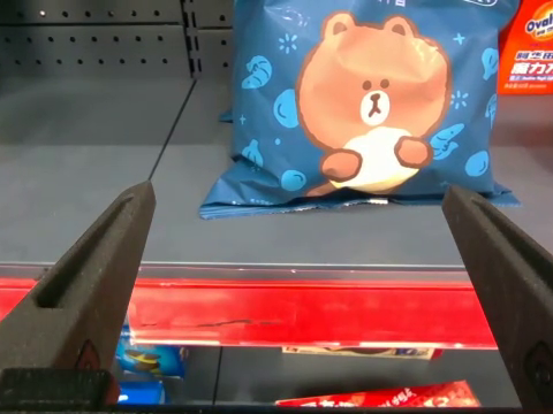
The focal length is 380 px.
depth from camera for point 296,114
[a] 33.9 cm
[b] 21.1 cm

[b] 21.1 cm

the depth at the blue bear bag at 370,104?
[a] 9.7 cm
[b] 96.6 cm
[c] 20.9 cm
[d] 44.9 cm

[c] 20.9 cm

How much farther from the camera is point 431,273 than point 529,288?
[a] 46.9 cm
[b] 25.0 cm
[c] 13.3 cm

[c] 13.3 cm

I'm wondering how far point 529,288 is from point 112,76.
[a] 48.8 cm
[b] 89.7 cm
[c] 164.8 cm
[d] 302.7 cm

[a] 48.8 cm

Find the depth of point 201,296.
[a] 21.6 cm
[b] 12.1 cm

[a] 21.6 cm

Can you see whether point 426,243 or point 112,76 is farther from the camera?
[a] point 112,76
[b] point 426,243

[a] point 112,76

